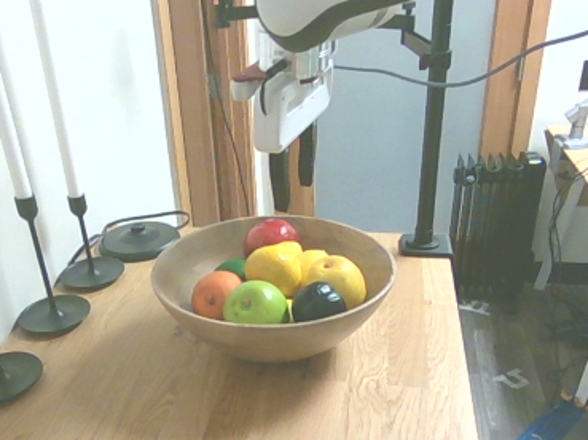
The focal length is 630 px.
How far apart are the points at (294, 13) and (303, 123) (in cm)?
21.0
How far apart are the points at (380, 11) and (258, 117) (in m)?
0.171
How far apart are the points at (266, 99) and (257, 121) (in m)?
0.030
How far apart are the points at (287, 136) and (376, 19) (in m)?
0.163
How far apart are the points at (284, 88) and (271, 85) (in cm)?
1.5
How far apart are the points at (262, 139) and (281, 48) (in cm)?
10.7
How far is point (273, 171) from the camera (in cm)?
81.0
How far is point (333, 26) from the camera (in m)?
0.595
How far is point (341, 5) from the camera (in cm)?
57.4
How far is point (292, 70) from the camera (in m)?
0.745
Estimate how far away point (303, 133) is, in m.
0.870
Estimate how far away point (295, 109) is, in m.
0.765
